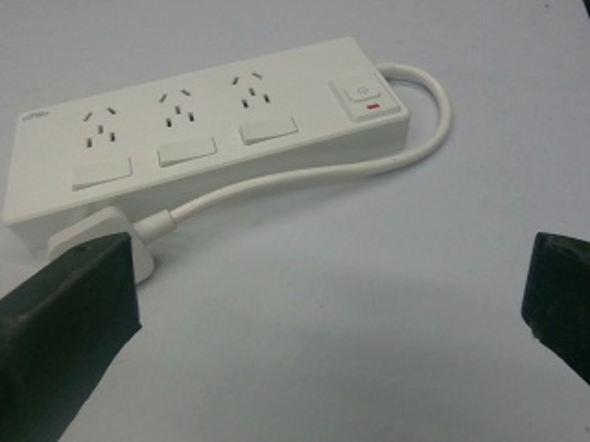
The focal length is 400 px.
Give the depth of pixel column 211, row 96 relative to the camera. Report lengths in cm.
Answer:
23.3 centimeters
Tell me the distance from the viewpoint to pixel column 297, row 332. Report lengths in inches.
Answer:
6.8 inches
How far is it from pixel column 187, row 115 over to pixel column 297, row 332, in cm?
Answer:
13.5 centimeters
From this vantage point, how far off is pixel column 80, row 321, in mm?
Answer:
71 millimeters
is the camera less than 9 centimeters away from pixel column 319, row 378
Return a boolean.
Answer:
false
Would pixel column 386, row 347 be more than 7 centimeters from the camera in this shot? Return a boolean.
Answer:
true
